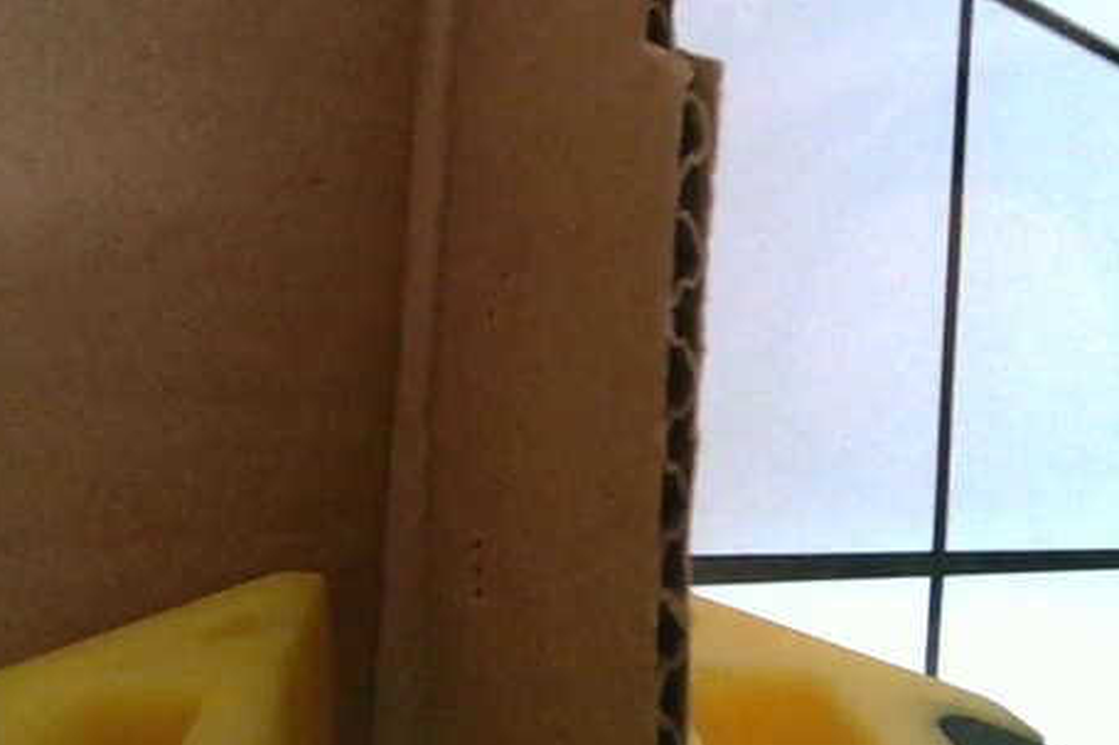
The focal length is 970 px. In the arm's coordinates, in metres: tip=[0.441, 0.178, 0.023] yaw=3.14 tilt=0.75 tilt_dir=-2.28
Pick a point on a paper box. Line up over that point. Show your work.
Paper box: pixel (124, 156)
Spot straight below the gripper: (438, 621)
Error right in the image ≈ -0.028 m
Error up in the image ≈ 0.045 m
Image right, in the arm's axes = (cos(yaw), sin(yaw)) = (cos(3.14), sin(3.14)) = (-1.000, 0.002)
Image up, in the arm's axes = (-sin(yaw), cos(yaw)) = (-0.002, -1.000)
Move = error right × image right + error up × image up = -0.028 × (-1.000, 0.002) + 0.045 × (-0.002, -1.000) = (0.028, -0.045) m
New position = tip + move = (0.441, 0.178) + (0.028, -0.045) = (0.469, 0.133) m
Length of the move = √(0.028² + (-0.045)²) = 0.053 m
Lined up before moving (within 0.02 m)? 0.053 ≥ 0.02, so no
